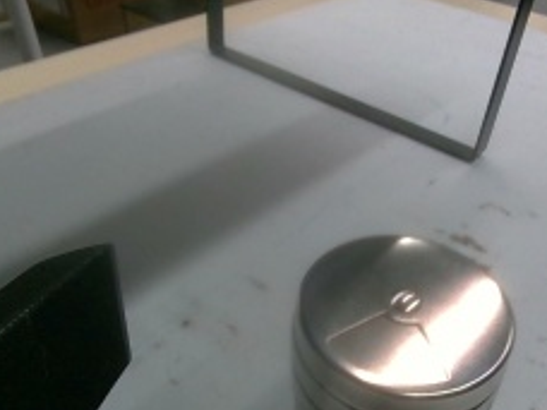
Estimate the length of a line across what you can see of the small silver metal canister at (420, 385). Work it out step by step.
Actual size: about 3.5 cm
Edges: (297, 382), (496, 388)
Size in pixels = sqrt((496 - 297)^2 + (388 - 382)^2) = 199 px
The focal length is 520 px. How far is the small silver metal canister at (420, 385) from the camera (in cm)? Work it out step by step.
Depth = focal length * actual size / size in pixels = 520 * 3.5 / 199 = 9.1 cm
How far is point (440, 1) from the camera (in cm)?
50.5
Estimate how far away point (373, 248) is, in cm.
10.7
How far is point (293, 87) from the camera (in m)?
0.338
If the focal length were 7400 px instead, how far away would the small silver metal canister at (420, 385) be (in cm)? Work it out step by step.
Depth = focal length * actual size / size in pixels = 7400 * 3.5 / 199 = 130.2 cm
